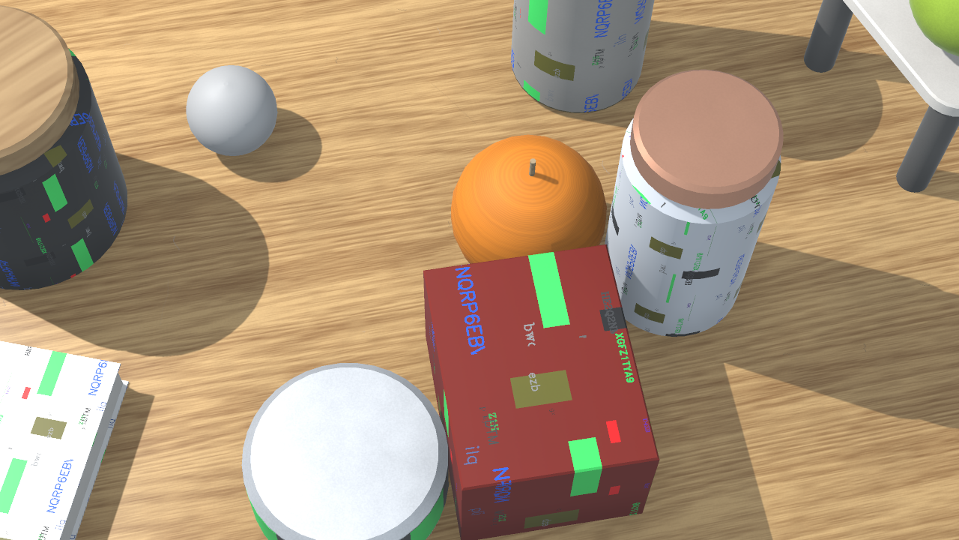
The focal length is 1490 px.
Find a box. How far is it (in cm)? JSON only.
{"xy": [538, 392], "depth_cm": 59.4}
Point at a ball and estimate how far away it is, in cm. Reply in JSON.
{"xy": [231, 110], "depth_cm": 68.7}
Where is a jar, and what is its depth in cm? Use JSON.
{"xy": [691, 199], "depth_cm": 57.5}
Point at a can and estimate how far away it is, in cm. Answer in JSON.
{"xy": [346, 457], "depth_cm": 60.9}
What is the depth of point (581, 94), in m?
0.718
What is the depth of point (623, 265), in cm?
64.1
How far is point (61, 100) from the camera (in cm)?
60.7
